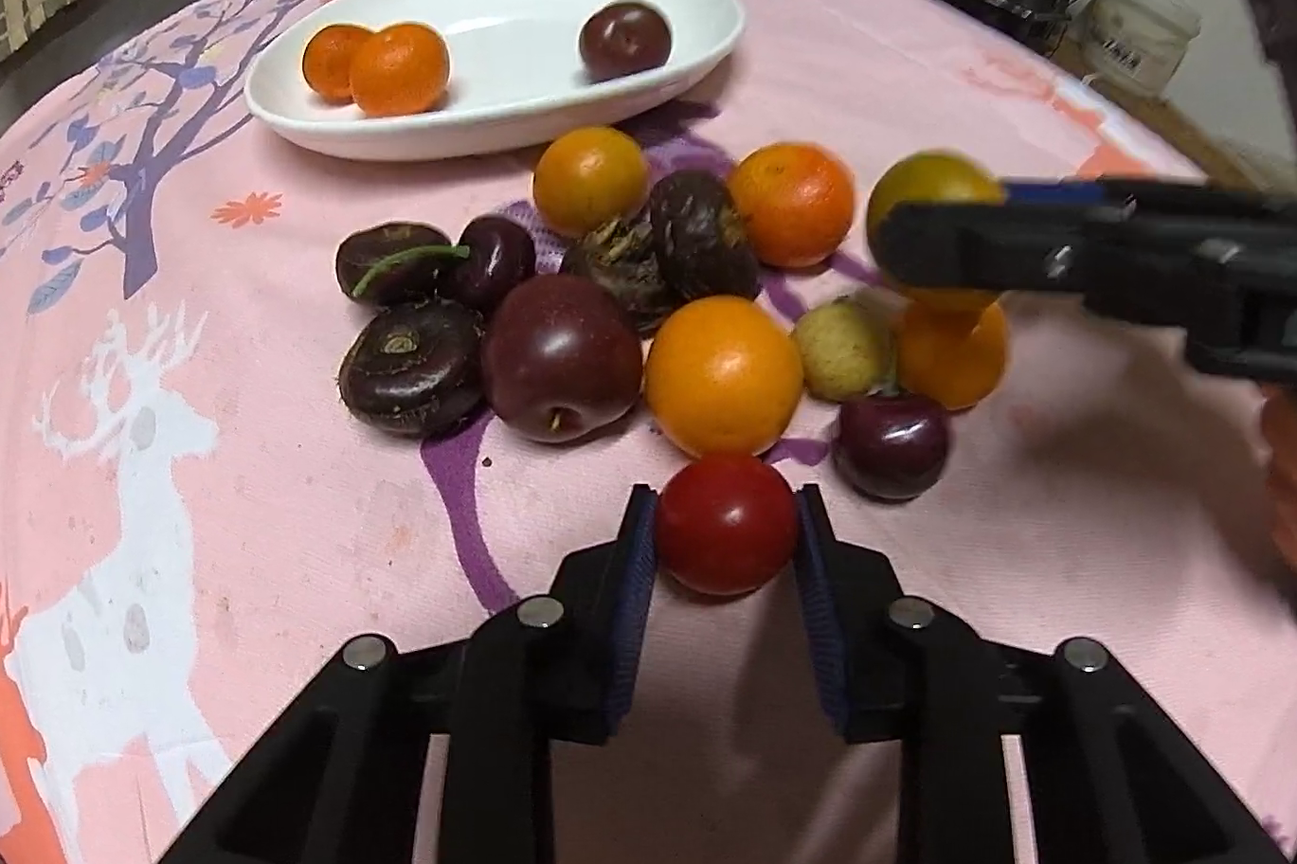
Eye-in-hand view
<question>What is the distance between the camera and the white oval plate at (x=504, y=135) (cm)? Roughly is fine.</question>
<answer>18 cm.</answer>
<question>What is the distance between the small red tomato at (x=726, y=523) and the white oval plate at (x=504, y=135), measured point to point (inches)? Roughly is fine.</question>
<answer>6 in.</answer>
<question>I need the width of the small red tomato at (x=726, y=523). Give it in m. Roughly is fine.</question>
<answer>0.03 m.</answer>
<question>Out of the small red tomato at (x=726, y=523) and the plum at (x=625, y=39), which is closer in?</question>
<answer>The small red tomato.</answer>
